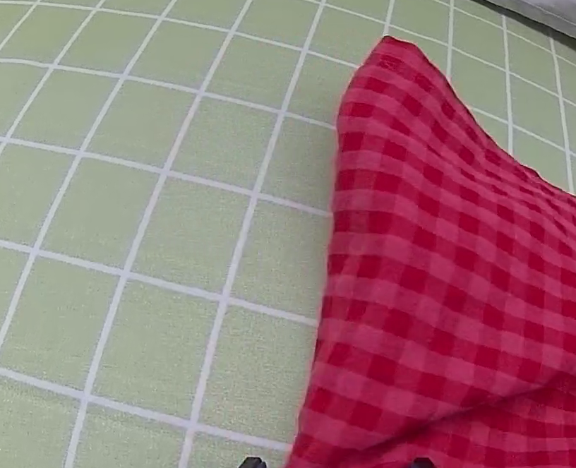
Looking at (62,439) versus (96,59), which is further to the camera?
(96,59)

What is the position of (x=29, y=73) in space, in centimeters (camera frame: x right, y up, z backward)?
(-12.8, 8.4, -23.0)

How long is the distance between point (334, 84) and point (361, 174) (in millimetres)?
87

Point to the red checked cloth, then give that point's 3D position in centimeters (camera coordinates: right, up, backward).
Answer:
(516, 327), at (8.3, -3.2, -17.6)

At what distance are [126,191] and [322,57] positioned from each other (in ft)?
0.408

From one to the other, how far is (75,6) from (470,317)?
25.7cm

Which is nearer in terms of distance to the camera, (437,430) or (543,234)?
(437,430)

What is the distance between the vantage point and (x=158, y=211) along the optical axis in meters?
0.205

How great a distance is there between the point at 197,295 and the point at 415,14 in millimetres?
224

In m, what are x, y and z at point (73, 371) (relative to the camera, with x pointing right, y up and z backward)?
(-0.077, -0.045, -0.169)

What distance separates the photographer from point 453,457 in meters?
0.152

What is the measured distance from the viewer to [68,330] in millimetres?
176

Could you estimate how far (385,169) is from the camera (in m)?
0.187

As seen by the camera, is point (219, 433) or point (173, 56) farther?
point (173, 56)

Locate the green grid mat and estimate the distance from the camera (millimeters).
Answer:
(57, 257), 189 millimeters

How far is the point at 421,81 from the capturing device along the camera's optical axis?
8.33 inches

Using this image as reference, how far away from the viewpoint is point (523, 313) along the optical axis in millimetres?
180

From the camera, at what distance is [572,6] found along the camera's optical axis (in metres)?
0.301

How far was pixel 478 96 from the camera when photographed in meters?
0.274
